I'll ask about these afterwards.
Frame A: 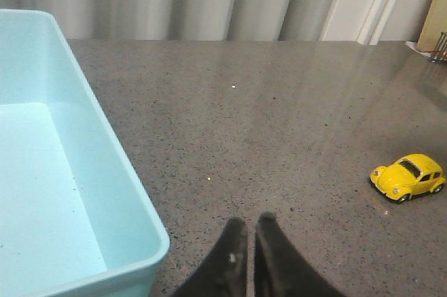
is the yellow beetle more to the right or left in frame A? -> Right.
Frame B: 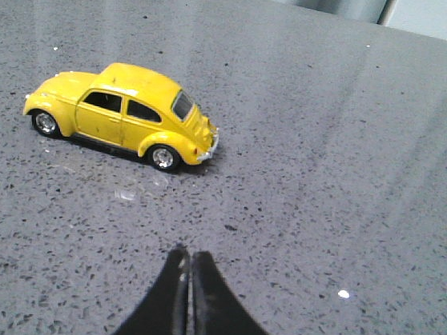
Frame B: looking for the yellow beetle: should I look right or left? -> Left.
